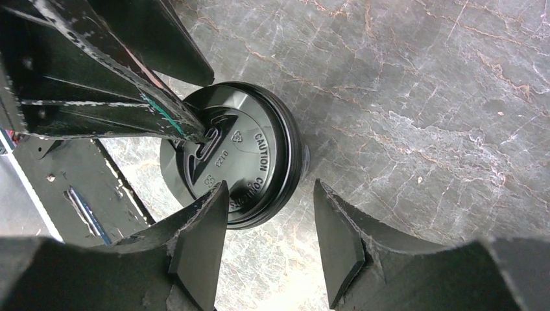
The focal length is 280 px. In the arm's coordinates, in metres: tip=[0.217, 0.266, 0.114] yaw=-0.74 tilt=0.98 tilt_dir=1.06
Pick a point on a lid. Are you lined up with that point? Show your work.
Lid: at (253, 162)
Spot straight below the gripper: (270, 187)
Gap right in the picture ≈ -0.010 m
Gap up in the picture ≈ 0.014 m
Picture right, in the arm's axes = (cos(yaw), sin(yaw)) = (cos(-0.74), sin(-0.74)) = (0.738, -0.674)
Picture up, in the arm's axes = (-sin(yaw), cos(yaw)) = (0.674, 0.738)
Move = gap right × picture right + gap up × picture up = -0.010 × (0.738, -0.674) + 0.014 × (0.674, 0.738) = (0.002, 0.017) m
Target = tip + move = (0.217, 0.266) + (0.002, 0.017) = (0.219, 0.283) m
Length of the move = √(0.002² + 0.017²) = 0.017 m
Lined up (within 0.02 m)? 0.017 < 0.02, so yes
